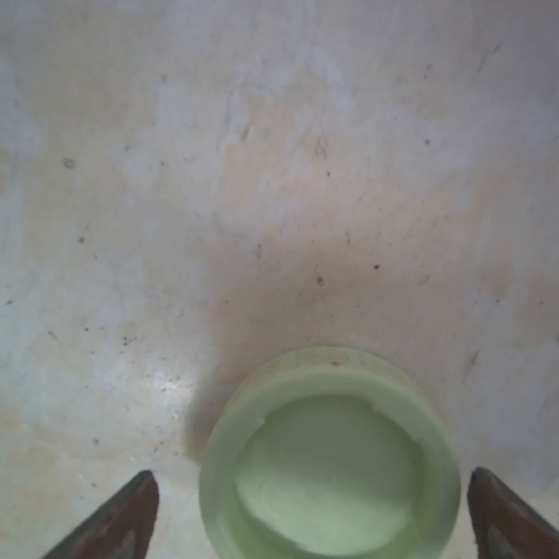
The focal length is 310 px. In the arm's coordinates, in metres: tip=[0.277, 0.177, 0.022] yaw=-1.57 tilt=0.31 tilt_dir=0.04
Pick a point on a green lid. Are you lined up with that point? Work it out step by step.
Green lid: at (330, 455)
Spot straight below the gripper: (317, 461)
Gap right in the image ≈ 0.004 m
Gap up in the image ≈ 0.001 m
Image right, in the arm's axes = (cos(yaw), sin(yaw)) = (cos(-1.57), sin(-1.57)) = (0.001, -1.000)
Image up, in the arm's axes = (-sin(yaw), cos(yaw)) = (1.000, 0.001)
Move = gap right × image right + gap up × image up = 0.004 × (0.001, -1.000) + 0.001 × (1.000, 0.001) = (0.001, -0.004) m
New position = tip + move = (0.277, 0.177) + (0.001, -0.004) = (0.278, 0.173) m
Length of the move = √(0.001² + (-0.004)²) = 0.004 m
Lined up (within 0.02 m)? 0.004 < 0.02, so yes
